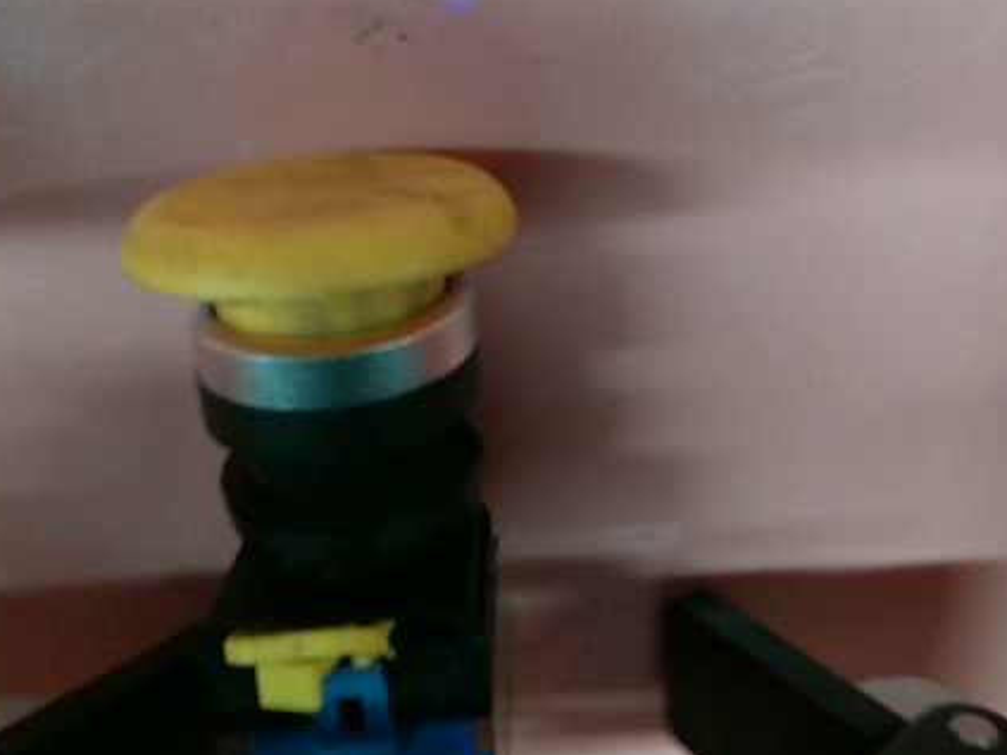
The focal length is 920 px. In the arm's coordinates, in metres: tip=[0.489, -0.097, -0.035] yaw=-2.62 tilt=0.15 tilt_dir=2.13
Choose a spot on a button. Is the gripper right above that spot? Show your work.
Button: at (339, 396)
Where the gripper would land: (485, 594)
Gap right in the image ≈ -0.010 m
Gap up in the image ≈ 0.062 m
Image right, in the arm's axes = (cos(yaw), sin(yaw)) = (cos(-2.62), sin(-2.62)) = (-0.867, -0.498)
Image up, in the arm's axes = (-sin(yaw), cos(yaw)) = (0.498, -0.867)
Move = gap right * image right + gap up * image up = -0.010 * (-0.867, -0.498) + 0.062 * (0.498, -0.867) = (0.040, -0.049) m
New position = tip + move = (0.489, -0.097) + (0.040, -0.049) = (0.529, -0.146) m
Length of the move = sqrt(0.040^2 + (-0.049)^2) = 0.063 m
Lined up (within 0.02 m)? 0.063 >= 0.02, so no
